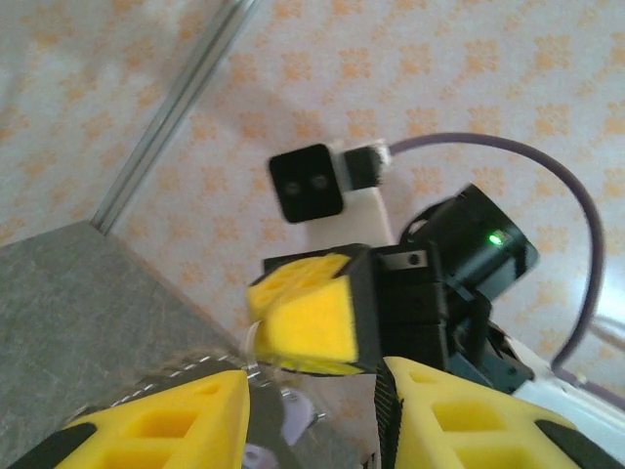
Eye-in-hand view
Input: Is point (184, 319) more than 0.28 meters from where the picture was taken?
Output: Yes
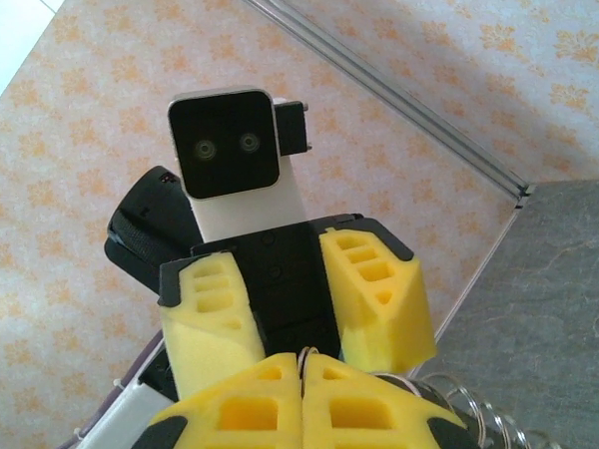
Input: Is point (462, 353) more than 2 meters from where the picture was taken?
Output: No
